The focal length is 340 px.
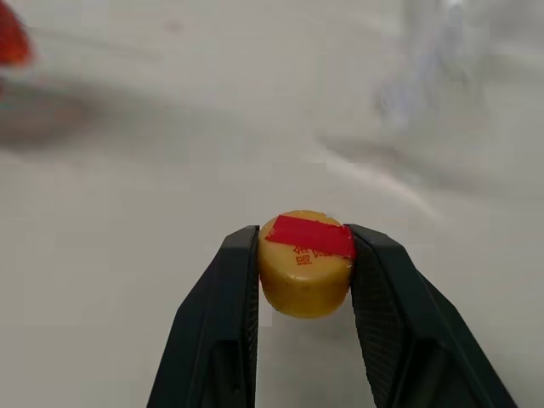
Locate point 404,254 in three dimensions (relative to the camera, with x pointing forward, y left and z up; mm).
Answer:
(76, -31, -12)

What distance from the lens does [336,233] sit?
0.291ft

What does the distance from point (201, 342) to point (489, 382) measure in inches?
1.95

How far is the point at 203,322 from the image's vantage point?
0.063 meters

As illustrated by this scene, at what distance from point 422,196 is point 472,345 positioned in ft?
0.439

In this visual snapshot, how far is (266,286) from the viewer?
0.087 meters

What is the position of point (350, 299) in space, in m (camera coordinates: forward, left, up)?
(0.128, -0.032, -0.038)

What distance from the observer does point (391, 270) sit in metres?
0.071

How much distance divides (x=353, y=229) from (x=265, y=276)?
0.091 feet

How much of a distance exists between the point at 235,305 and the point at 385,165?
0.149 metres

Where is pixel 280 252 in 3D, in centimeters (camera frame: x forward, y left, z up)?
(8.5, -0.3, -1.3)

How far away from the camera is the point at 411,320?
6.1 cm

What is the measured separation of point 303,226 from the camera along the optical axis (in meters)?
0.091

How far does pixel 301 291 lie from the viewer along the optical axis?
0.264 ft

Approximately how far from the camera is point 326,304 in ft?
0.275

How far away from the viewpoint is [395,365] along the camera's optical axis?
6.4 cm

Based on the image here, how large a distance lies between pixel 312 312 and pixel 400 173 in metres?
0.127
